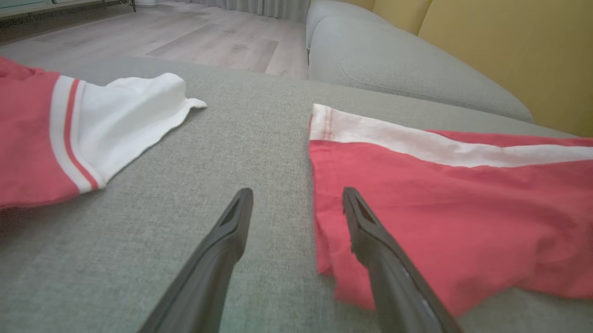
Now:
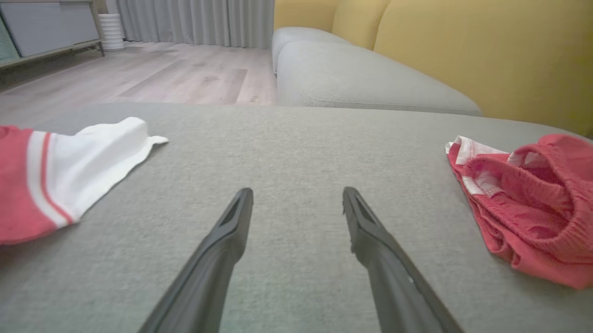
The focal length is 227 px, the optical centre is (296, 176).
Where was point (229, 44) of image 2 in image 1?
[261, 13]
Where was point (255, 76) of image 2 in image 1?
[286, 49]
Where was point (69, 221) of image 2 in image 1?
[94, 186]
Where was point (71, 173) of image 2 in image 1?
[99, 129]
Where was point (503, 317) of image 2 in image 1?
out of view
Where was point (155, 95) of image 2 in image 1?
[183, 58]
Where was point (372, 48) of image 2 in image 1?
[417, 33]
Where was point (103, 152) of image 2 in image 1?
[136, 110]
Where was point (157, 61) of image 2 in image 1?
[187, 22]
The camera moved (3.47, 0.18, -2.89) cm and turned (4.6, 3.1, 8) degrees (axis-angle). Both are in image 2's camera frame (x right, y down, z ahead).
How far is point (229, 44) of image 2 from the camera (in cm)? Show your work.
In image 1: (261, 13)
Lens distortion: small
With the camera's turn undone = (261, 13) rotated by (-4.6, -3.1, -8) degrees = (230, 44)
Shift in x = 230 - 229 = 1 px, too small to triangulate
Depth by eye ≈ 319.5 cm
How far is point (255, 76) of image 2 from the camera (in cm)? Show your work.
In image 1: (286, 49)
Lens distortion: small
With the camera's turn undone = (286, 49) rotated by (-4.6, -3.1, -8) degrees = (259, 75)
Shift in x = 259 - 255 = 4 px, too small to triangulate
Depth by eye ≈ 198.2 cm
